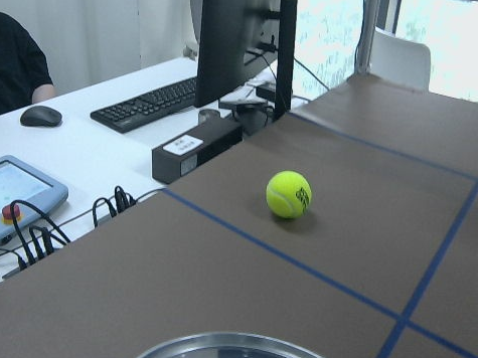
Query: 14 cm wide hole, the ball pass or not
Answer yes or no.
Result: Yes.
